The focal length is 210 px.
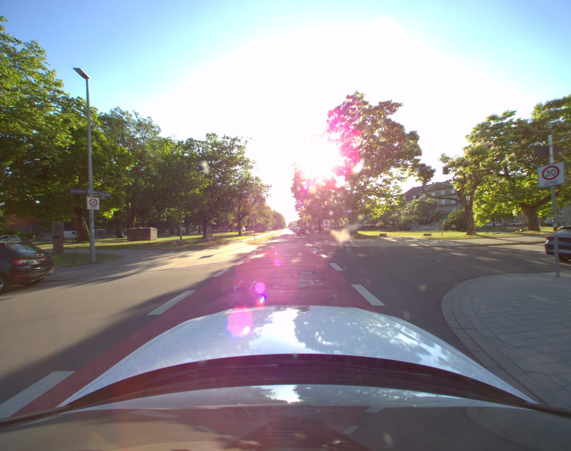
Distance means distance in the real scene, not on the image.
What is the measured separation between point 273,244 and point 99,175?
1671 centimetres

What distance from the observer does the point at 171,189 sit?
61.2 feet

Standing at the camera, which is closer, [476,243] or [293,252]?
[293,252]

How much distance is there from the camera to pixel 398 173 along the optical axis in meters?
27.5

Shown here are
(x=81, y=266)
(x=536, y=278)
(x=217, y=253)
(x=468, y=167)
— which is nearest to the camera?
(x=536, y=278)

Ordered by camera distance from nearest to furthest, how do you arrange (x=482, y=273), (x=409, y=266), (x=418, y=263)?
(x=482, y=273) < (x=409, y=266) < (x=418, y=263)

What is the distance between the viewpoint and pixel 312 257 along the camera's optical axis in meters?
10.1

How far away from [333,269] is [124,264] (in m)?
9.47

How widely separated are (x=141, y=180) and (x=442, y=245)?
37993mm

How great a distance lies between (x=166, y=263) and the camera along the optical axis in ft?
33.0

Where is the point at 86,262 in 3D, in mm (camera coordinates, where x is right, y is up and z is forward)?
(-9571, -1762, 10056)

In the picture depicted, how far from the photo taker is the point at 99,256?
1135 centimetres

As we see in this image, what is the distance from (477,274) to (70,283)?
495 inches

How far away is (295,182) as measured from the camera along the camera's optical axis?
82.4ft

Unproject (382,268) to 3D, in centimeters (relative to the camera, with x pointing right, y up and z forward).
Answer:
(326, -151, 748)

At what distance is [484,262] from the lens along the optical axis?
27.2 feet

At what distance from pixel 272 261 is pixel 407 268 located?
5.48 m

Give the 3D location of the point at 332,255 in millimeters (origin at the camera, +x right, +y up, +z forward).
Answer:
(2195, -1559, 10879)

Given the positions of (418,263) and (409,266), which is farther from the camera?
(418,263)

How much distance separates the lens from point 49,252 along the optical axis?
22.7ft

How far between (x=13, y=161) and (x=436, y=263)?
22.5 meters

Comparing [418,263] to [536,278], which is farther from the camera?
[418,263]

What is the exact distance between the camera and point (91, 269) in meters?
8.97
